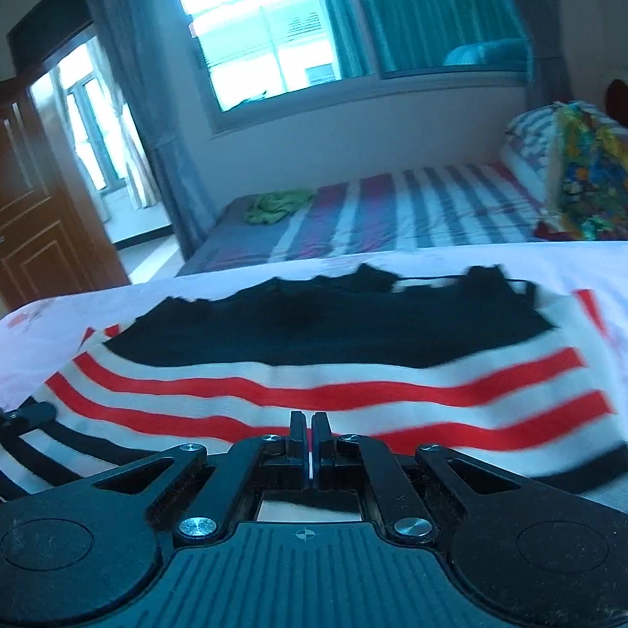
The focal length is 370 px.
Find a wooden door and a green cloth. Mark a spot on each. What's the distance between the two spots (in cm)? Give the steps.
Wooden door: pixel (7, 189), depth ≈ 141.1 cm
Green cloth: pixel (276, 204), depth ≈ 142.4 cm
Difference across the image ≈ 158.1 cm
Depth difference = 142.4 - 141.1 = 1.3 cm
Distance = √(difference across the image² + depth difference²) = √(158.1² + 1.3²) = 158.1 cm
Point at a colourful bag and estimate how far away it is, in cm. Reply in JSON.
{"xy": [595, 185], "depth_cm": 80.8}
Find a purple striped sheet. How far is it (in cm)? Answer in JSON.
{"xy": [404, 209], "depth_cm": 115.3}
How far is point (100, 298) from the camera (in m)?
0.517
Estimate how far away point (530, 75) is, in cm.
112.8
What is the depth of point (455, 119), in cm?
134.7
